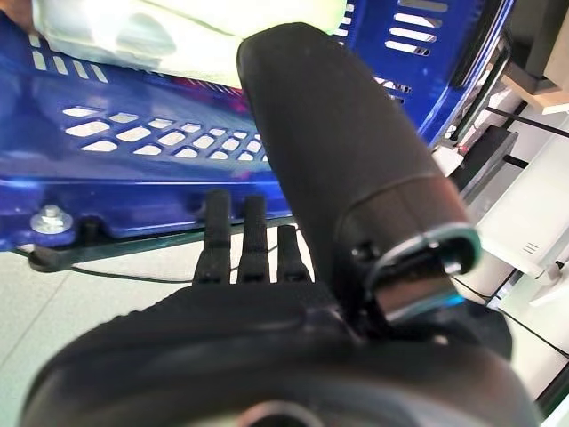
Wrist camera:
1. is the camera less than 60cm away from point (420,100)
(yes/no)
yes
